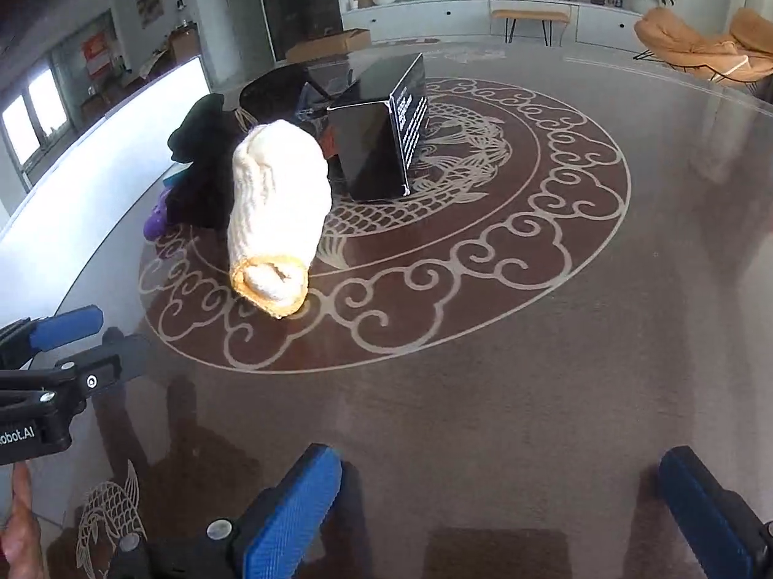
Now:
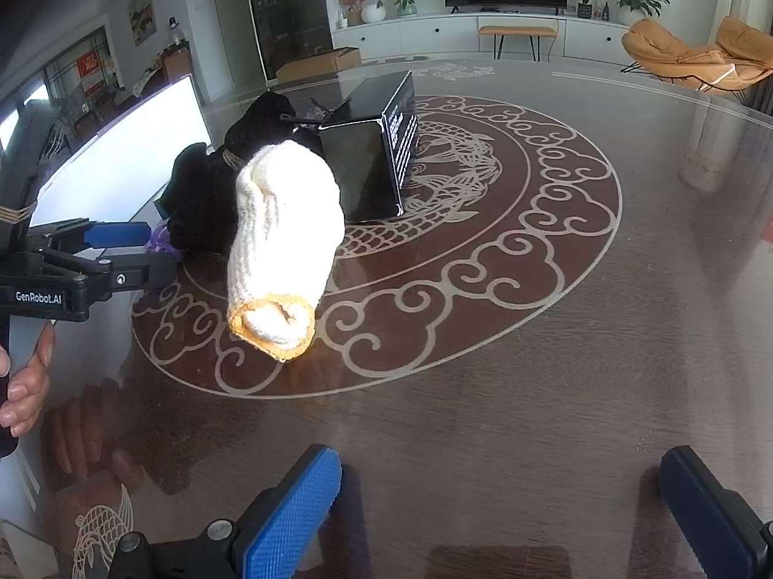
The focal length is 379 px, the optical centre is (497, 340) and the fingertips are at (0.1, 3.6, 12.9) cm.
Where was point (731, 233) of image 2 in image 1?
[740, 224]
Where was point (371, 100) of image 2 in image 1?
[380, 81]
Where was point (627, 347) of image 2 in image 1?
[632, 330]
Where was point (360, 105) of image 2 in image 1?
[369, 86]
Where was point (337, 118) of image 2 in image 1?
[346, 99]
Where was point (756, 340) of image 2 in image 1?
[757, 329]
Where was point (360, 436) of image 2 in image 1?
[366, 412]
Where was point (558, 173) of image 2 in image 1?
[568, 157]
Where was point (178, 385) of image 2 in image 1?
[186, 361]
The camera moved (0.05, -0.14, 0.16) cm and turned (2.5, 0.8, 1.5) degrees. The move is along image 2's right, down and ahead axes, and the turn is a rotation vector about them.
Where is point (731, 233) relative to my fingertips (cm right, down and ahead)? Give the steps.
In image 1: (740, 224)
Lens distortion: too large to triangulate
Depth ≈ 18.7 cm
Right of the camera ≈ 13.9 cm
Down from the camera ≈ -6.4 cm
Offset = (right, down, depth) − fingertips = (13.9, -6.4, 18.7) − (0.1, 3.6, 12.9) = (13.8, -10.0, 5.8) cm
Between the fingers? no
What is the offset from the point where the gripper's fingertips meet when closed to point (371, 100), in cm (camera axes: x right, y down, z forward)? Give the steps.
In image 1: (380, 81)
Lens distortion: too large to triangulate
Depth ≈ 15.7 cm
Right of the camera ≈ -6.4 cm
Down from the camera ≈ -12.3 cm
Offset = (right, down, depth) − fingertips = (-6.4, -12.3, 15.7) − (0.1, 3.6, 12.9) = (-6.5, -15.9, 2.8) cm
Between the fingers? no
